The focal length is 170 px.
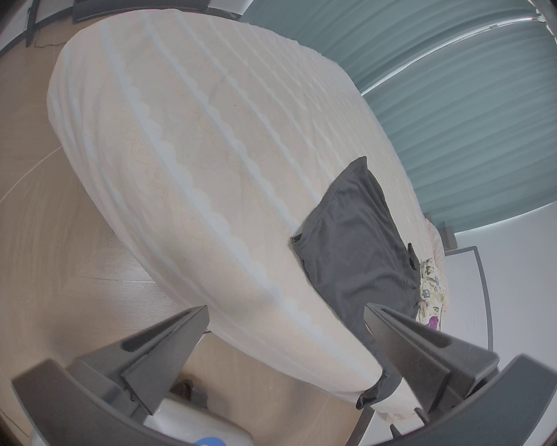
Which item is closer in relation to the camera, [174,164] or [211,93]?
[174,164]

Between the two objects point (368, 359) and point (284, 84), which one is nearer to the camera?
point (368, 359)

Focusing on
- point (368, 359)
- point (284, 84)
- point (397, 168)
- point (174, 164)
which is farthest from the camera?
point (397, 168)

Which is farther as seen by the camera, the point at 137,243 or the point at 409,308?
the point at 409,308

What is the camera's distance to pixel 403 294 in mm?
406

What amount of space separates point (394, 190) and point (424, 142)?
3.687 feet

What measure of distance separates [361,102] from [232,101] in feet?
3.37

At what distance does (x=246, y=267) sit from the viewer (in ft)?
0.53

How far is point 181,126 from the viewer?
152mm

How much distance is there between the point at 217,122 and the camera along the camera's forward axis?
18.0 centimetres

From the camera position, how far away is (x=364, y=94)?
3.897 ft

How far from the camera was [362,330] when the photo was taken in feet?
0.80

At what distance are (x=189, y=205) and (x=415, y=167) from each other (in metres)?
1.90

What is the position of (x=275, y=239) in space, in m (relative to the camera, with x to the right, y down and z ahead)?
(-0.004, 0.019, 0.190)

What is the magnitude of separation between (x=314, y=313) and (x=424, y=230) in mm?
1315

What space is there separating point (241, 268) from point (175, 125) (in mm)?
162

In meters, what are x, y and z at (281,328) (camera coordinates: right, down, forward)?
(0.003, 0.118, 0.172)

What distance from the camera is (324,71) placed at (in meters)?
0.57

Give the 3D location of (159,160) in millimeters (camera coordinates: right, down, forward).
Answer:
(-110, -58, 134)

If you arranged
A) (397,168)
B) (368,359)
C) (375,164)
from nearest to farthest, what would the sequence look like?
(368,359) → (375,164) → (397,168)

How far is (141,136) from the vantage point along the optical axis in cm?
12.5

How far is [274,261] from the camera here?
0.599ft

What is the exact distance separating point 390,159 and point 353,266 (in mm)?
840
